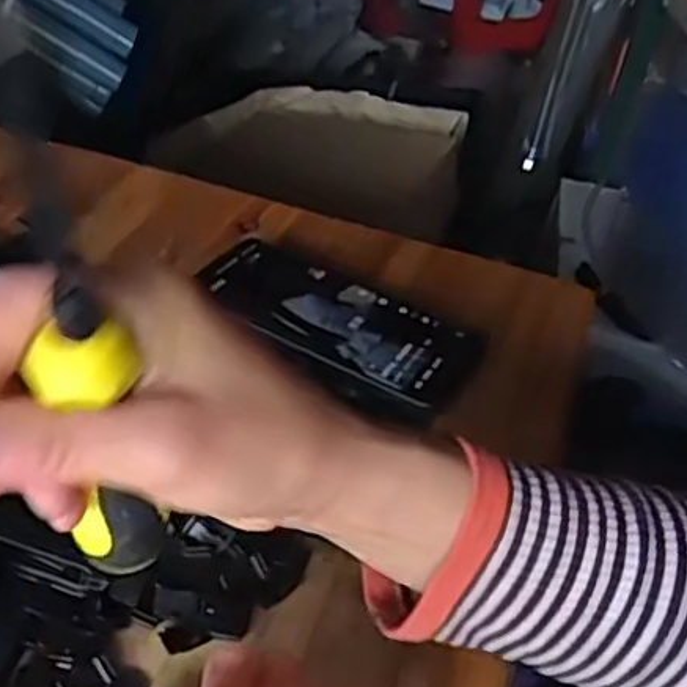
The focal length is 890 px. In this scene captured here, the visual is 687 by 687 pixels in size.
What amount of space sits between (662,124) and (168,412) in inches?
36.09

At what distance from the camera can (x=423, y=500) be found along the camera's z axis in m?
0.27

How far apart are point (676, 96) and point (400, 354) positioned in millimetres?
631

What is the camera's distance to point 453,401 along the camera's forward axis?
1.573 feet

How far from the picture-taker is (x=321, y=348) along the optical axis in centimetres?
48.7

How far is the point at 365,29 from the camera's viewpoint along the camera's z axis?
2.21 metres

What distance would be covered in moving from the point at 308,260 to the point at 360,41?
175.4 centimetres

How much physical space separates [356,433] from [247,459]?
38 mm

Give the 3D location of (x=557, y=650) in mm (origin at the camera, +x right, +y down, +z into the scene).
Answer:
(75, 108, 308)

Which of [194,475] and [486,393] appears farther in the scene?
[486,393]

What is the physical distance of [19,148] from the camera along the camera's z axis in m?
0.64

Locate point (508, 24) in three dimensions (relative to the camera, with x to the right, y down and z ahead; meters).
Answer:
(0.460, -0.886, 2.607)

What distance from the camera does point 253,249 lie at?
21.84 inches

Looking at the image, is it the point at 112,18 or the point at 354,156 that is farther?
the point at 354,156

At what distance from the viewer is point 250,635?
35.4 cm

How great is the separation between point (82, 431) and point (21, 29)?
77.4 centimetres

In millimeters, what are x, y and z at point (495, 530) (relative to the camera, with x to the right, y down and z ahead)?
(49, 60, 282)

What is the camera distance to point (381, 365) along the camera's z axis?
48.2 centimetres

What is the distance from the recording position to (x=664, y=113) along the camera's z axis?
1.00m

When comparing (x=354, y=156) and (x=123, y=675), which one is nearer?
(x=123, y=675)

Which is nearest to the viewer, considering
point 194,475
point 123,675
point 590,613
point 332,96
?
point 194,475

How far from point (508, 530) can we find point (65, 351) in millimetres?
150

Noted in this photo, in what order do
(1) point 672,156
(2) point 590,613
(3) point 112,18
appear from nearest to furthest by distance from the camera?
(2) point 590,613 < (3) point 112,18 < (1) point 672,156
